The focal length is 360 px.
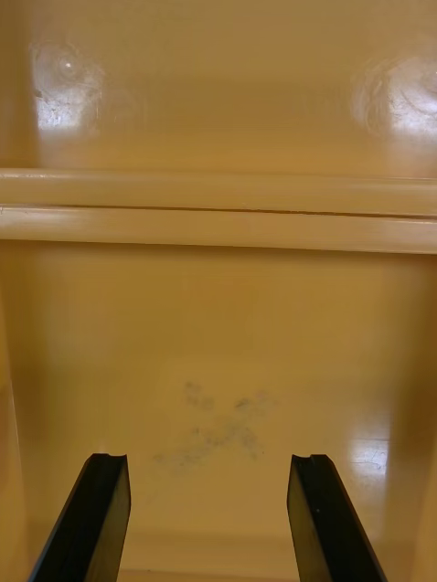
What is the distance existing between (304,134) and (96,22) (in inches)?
5.12

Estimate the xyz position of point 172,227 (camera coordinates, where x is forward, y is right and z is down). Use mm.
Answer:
(156, -20, -28)

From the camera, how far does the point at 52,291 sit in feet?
0.758

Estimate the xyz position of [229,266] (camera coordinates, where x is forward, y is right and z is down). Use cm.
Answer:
(22.6, 0.6, -1.5)

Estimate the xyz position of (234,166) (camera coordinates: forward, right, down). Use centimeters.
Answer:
(21.1, 0.9, -7.3)

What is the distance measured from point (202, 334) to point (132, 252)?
0.069 metres

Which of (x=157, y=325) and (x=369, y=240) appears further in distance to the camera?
(x=157, y=325)

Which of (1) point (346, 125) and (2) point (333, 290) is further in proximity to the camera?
(2) point (333, 290)

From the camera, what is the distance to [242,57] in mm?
197

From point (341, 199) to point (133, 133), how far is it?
0.126m

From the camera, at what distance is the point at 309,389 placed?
245mm

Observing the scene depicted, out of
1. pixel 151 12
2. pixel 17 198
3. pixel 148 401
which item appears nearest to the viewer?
pixel 17 198

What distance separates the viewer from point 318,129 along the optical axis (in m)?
0.206

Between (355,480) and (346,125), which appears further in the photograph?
(355,480)

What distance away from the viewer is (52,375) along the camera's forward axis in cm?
24.5

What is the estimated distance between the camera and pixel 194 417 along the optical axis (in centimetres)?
25.1

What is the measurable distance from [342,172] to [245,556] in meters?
0.291

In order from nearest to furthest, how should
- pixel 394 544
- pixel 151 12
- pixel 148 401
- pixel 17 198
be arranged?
pixel 17 198 → pixel 151 12 → pixel 148 401 → pixel 394 544

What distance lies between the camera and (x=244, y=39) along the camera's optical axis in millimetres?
195

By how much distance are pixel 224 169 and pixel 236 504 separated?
23.8 cm

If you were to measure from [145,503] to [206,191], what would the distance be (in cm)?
24.0

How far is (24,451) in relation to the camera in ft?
0.852

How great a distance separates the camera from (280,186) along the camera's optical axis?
15.2cm
